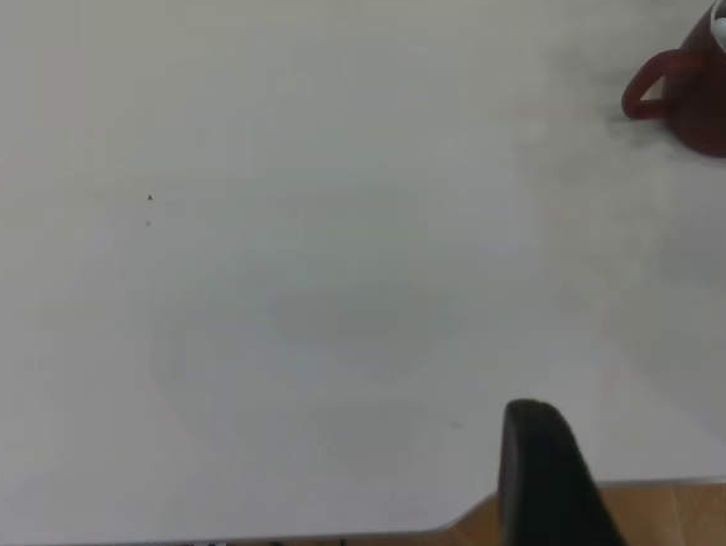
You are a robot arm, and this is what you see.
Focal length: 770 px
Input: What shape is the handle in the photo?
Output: A curved loop
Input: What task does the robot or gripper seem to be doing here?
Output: Unclear, perhaps moving toward the mug
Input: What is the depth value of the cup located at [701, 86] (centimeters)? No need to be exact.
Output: approximately 50 cm
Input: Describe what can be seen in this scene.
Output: A mostly empty pale tabletop fills the view, with a dark red mug partly cut off at the top right corner. A black gripper finger reaches in from the bottom, and a strip of brown surface shows beyond the table's edge.
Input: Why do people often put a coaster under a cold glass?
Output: It keeps water that forms on the outside of the glass from marking the table.
